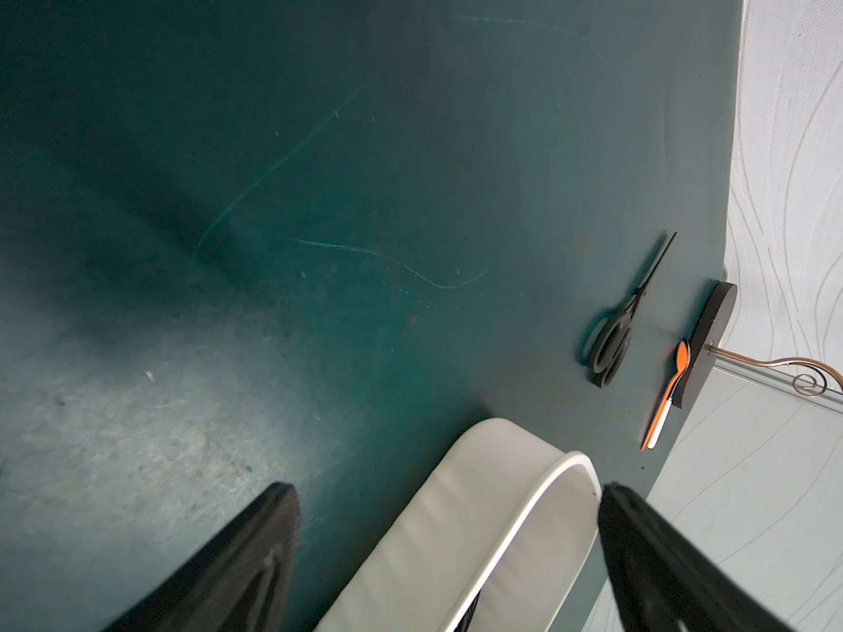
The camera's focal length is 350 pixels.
For the TCP to aim directly at the box located at <496, 520>, the required in-plane correction is 0.9in to the right and 2.9in down.
Along the gripper's pointing direction, the box located at <496, 520> lies ahead of the fingertips by 1.8in.
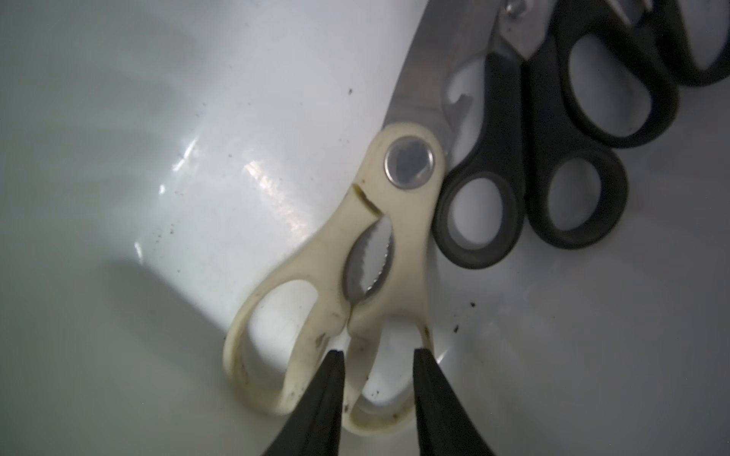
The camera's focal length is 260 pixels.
For the TCP to aim directly at the large cream-handled scissors located at <407, 166>, the required in-plane correction is 0.3in to the right and 2.6in up.
Along the gripper's pointing direction, the large cream-handled scissors located at <407, 166> lies ahead of the fingertips by 0.9in.
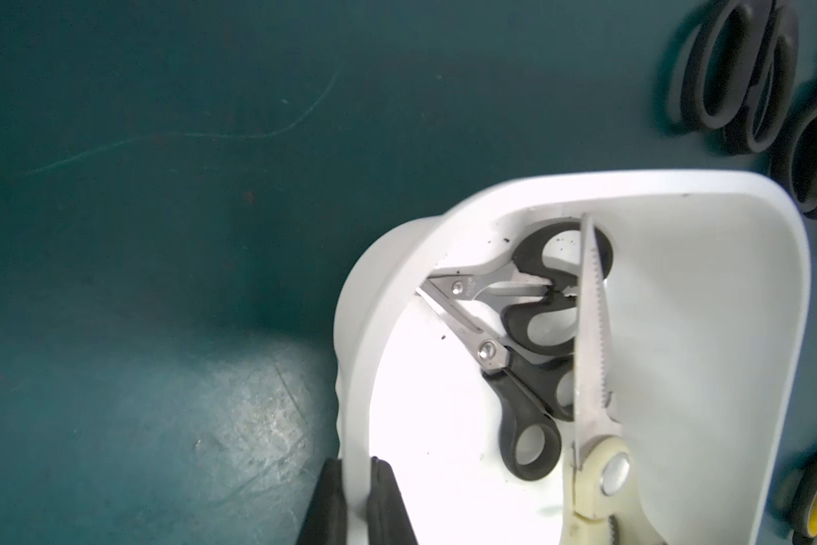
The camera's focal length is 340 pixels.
For the TCP to aim directly at the storage box located at <741, 322>, the required in-plane correction is 5.4in to the right and 1.0in up.
Along the gripper's pointing direction, the storage box located at <741, 322> lies ahead of the fingertips by 1.6in.
